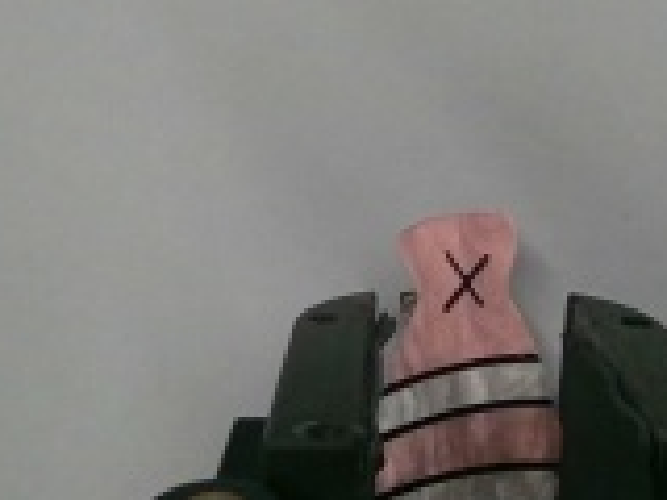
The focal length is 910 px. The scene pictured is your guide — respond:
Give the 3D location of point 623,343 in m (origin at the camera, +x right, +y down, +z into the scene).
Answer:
(0.027, 0.009, 0.082)

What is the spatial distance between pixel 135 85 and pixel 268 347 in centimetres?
4.6

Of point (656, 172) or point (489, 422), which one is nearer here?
point (489, 422)

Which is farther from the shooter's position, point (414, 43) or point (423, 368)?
point (414, 43)

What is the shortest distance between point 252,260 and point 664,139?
0.196ft

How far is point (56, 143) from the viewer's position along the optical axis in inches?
5.24

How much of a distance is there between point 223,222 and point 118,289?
0.017 m

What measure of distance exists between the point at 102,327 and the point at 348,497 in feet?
0.201

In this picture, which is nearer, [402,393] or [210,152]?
[402,393]

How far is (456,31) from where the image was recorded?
0.136 metres

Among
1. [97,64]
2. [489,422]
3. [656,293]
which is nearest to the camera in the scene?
[489,422]

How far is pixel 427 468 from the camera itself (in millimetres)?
85

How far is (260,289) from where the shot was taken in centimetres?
12.1

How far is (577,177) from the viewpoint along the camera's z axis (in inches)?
4.88

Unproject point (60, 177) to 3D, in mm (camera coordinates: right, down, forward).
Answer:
(-38, -10, 131)

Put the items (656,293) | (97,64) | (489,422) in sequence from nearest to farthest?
(489,422) < (656,293) < (97,64)

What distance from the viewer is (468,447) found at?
0.278 ft

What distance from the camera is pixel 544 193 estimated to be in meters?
0.123

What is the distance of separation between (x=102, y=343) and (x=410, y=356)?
4.8cm

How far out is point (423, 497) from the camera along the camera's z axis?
3.31 inches

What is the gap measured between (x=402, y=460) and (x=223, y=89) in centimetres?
6.9

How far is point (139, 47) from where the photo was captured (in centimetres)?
13.9

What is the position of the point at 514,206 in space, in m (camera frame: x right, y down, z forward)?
(0.025, -0.006, 0.123)
